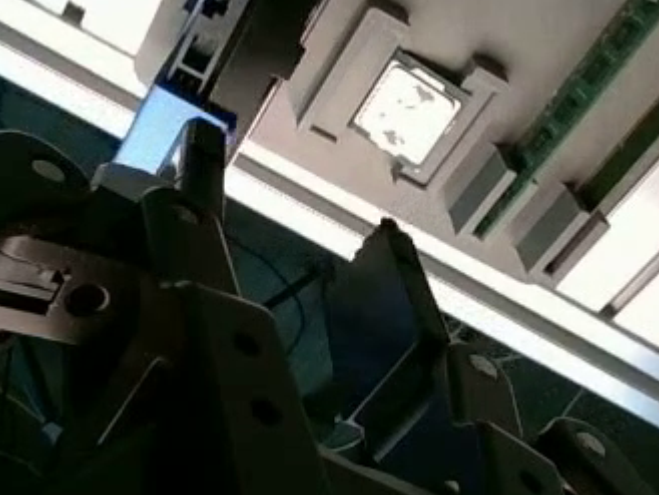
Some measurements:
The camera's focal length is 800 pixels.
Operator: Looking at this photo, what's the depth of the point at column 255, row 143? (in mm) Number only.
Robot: 344
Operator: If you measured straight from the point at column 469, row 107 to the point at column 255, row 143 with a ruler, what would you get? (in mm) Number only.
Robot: 90
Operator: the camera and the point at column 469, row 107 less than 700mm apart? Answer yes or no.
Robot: yes
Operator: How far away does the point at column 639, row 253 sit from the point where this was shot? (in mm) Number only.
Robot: 381
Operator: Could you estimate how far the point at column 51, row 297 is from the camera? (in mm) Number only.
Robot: 102
